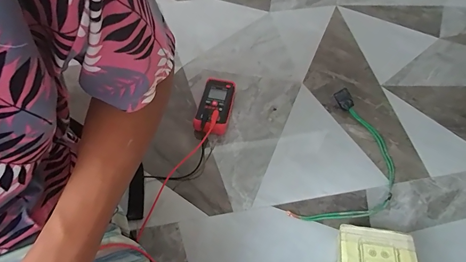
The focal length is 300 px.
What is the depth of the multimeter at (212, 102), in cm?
57.1
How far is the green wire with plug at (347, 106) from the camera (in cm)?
52.0
